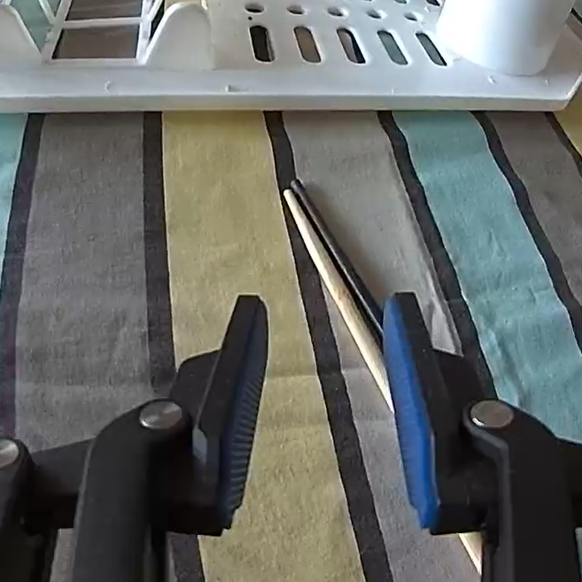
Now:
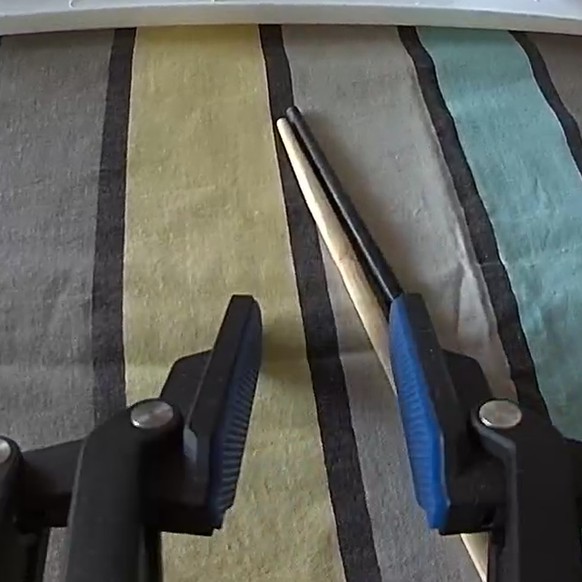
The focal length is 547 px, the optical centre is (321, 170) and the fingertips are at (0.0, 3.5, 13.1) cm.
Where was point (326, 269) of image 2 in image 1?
[328, 306]
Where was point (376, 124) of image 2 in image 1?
[361, 193]
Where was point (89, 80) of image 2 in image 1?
[127, 155]
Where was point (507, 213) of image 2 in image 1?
[467, 262]
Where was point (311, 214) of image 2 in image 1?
[314, 265]
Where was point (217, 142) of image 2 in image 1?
[236, 209]
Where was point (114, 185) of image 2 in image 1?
[157, 243]
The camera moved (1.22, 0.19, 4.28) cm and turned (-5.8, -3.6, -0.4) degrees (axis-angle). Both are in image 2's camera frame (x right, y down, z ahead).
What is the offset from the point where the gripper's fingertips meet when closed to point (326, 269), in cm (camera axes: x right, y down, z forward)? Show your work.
Match in image 1: (328, 306)
Lens distortion: small
Corrected for the turn = (328, 306) rotated by (5.8, 3.6, 0.4) degrees = (361, 249)
Shift in x = 361 - 326 = 35 px
Pixels from centre = 361 - 321 = 40 px
Depth = (focal length * move right - pixels from centre * move ahead) / shift = (547 * 1.22 - 40 * 4.28) / 35 = (667.34 - 171.2) / 35 = 496.14 / 35 = 14.2 cm
Right of the camera = (x - centre x) * depth / focal length = (326 - 321) * 14.2 / 547 = 0.1 cm
Down from the camera = (y - centre y) * depth / focal length = (269 - 170) * 14.2 / 547 = 2.6 cm
Offset = (right, down, depth) - fingertips = (0.1, 2.6, 14.2) - (0.0, 3.5, 13.1) = (0.1, -0.9, 1.1) cm
Between the fingers? maybe
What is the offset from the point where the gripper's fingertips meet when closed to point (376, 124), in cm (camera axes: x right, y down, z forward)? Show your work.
Match in image 1: (361, 193)
Lens distortion: small
Corrected for the turn = (361, 193) rotated by (5.8, 3.6, 0.4) degrees = (396, 138)
Shift in x = 396 - 376 = 20 px
Pixels from centre = 396 - 321 = 75 px
Depth = (focal length * move right - pixels from centre * move ahead) / shift = (547 * 1.22 - 75 * 4.28) / 20 = (667.34 - 321) / 20 = 346.34 / 20 = 17.3 cm
Right of the camera = (x - centre x) * depth / focal length = (376 - 321) * 17.3 / 547 = 1.7 cm
Down from the camera = (y - centre y) * depth / focal length = (124 - 170) * 17.3 / 547 = -1.5 cm
Offset = (right, down, depth) - fingertips = (1.7, -1.5, 17.3) - (0.0, 3.5, 13.1) = (1.7, -5.0, 4.2) cm
Between the fingers? no
